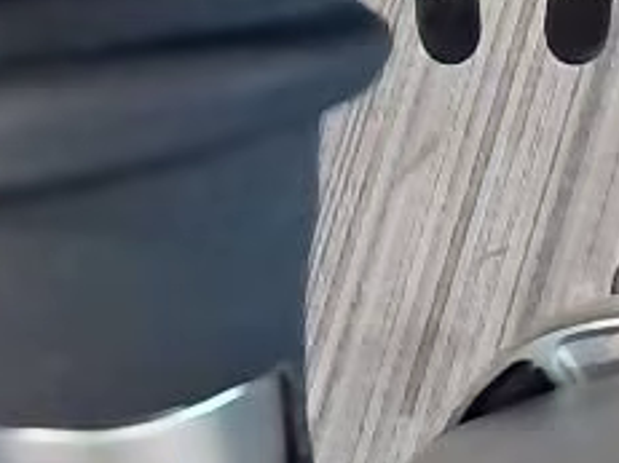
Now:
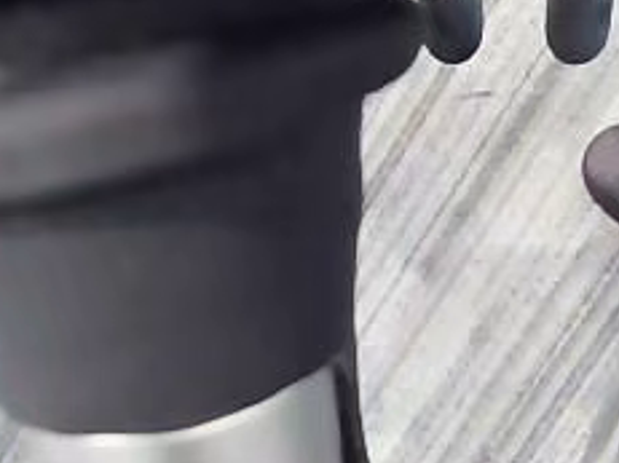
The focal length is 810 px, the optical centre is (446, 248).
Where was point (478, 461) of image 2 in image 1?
out of view
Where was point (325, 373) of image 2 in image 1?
on the gripper
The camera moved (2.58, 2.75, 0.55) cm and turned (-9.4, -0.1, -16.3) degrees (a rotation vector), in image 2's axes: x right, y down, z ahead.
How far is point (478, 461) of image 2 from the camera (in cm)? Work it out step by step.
Match in image 1: out of view, so can't triangulate
Depth by eye ≈ 56.8 cm
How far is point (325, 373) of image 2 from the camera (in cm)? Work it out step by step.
Match in image 1: it moves with the camera, so can't triangulate
Depth by eye ≈ 6.5 cm
